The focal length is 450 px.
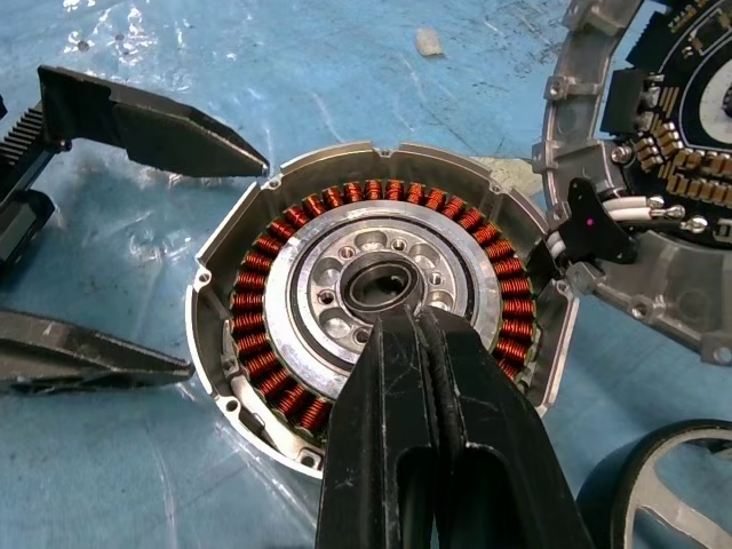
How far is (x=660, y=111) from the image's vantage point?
95 millimetres

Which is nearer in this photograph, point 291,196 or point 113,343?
point 113,343

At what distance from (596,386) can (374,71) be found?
157mm

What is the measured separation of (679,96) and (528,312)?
0.056 m

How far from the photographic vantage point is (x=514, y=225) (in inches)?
5.09

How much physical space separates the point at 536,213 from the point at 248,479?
10.5 cm

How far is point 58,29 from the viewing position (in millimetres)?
228

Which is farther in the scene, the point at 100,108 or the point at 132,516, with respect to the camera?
the point at 100,108

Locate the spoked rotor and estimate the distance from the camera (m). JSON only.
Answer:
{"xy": [670, 487], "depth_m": 0.114}

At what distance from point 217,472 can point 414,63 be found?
18.4 cm

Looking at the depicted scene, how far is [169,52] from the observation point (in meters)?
0.216

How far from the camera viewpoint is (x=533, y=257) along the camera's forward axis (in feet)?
0.397

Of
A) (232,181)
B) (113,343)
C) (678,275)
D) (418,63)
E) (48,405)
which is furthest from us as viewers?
(418,63)

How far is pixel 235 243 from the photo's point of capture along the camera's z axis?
0.125 m

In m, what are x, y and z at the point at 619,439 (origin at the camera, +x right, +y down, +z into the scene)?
(0.070, 0.045, 0.122)

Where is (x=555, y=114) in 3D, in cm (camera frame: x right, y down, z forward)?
(4.8, -4.0, 11.2)

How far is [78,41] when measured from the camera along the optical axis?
0.729 ft

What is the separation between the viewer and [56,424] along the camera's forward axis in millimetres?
125
